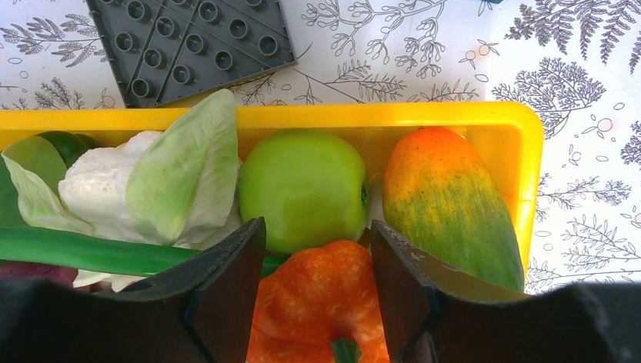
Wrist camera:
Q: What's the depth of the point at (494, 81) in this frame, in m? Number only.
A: 0.220
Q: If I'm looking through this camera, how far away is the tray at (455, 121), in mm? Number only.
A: 167
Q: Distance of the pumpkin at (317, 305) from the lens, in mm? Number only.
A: 127
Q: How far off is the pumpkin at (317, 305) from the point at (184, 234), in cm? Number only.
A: 8.1
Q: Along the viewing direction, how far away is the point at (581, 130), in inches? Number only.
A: 8.7
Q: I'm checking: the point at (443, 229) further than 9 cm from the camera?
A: Yes
